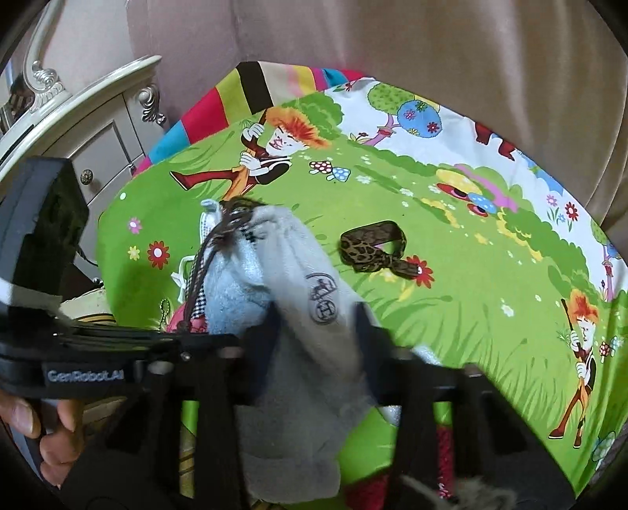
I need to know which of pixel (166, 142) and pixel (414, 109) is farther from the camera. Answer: Pixel (414, 109) is farther.
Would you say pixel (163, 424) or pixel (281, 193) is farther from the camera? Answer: I'd go with pixel (281, 193).
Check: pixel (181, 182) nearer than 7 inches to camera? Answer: no
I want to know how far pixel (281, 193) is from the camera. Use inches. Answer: Around 11.9 inches.
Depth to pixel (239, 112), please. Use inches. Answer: The depth is 12.7 inches.
